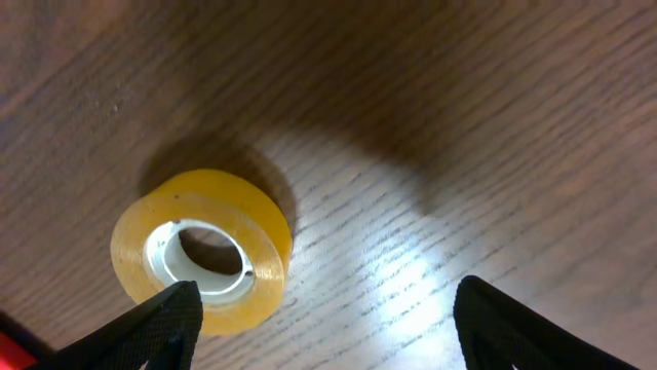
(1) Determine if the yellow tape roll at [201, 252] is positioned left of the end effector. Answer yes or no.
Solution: Yes.
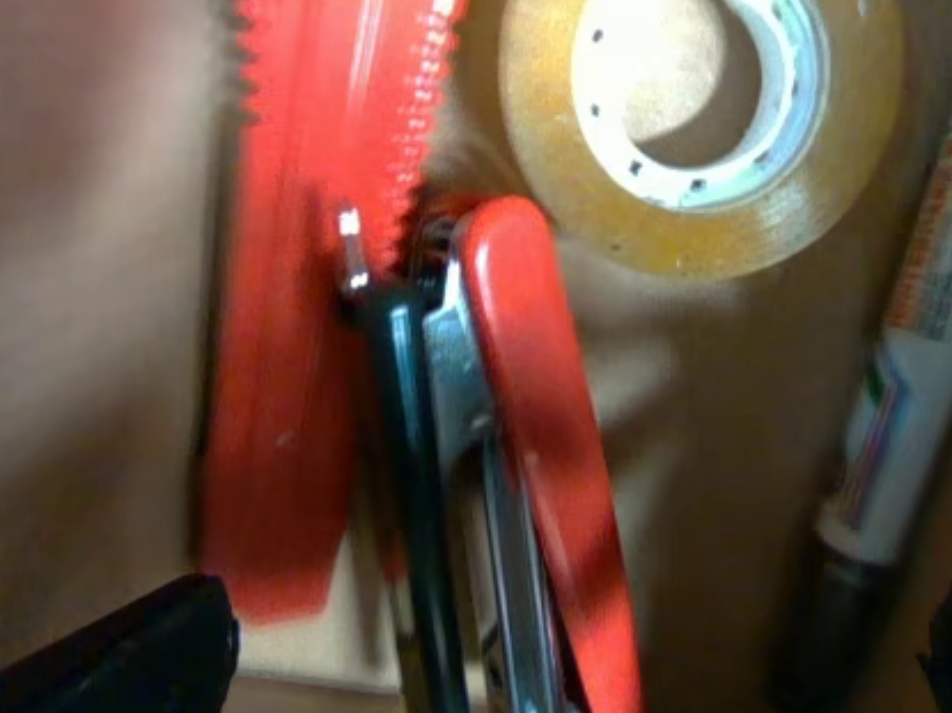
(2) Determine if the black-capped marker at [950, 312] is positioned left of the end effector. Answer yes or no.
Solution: No.
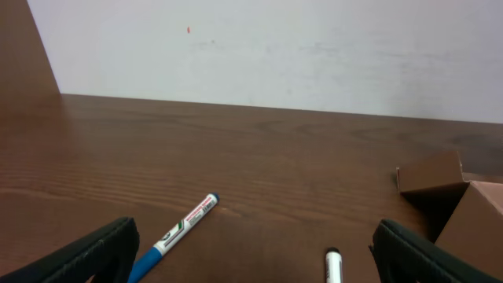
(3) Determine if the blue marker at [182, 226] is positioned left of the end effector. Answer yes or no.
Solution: Yes.
